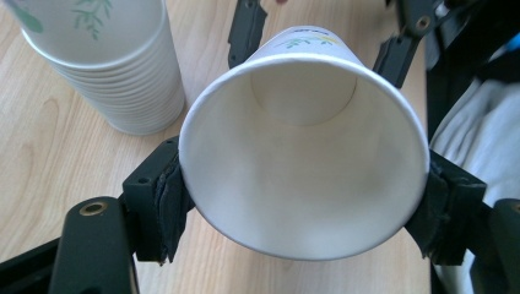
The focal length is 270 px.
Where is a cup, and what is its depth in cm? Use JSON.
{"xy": [303, 159], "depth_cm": 13.6}
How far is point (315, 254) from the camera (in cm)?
9.0
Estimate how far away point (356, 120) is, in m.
0.13
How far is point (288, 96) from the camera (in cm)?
15.0
